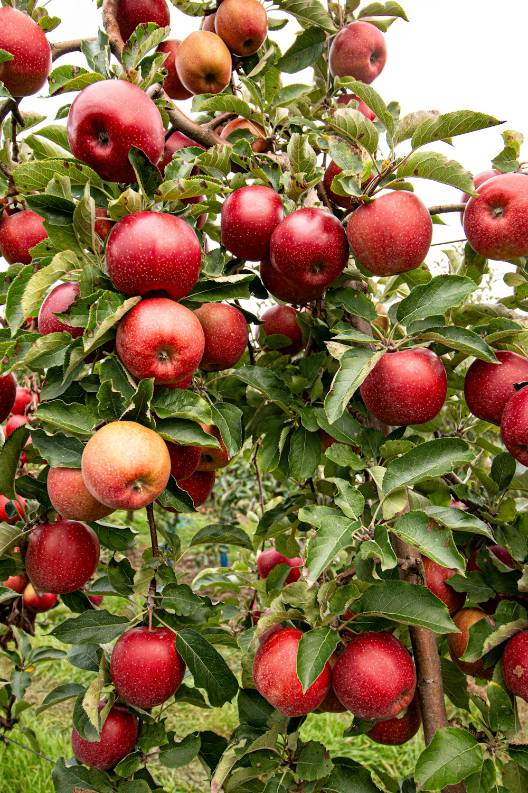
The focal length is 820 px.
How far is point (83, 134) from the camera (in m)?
0.647
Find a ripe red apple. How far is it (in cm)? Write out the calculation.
Location: (114, 128)
Edge pixels: (96, 83), (134, 180)
Apparent span = √((134 − 96)² + (180 − 83)²) = 104 px
Real span ≈ 8.2 cm
Depth = focal length × real span ÷ apparent span = 820 × 8.2 ÷ 104 = 64.7 cm
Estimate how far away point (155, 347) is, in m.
0.615
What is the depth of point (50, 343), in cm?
64.1
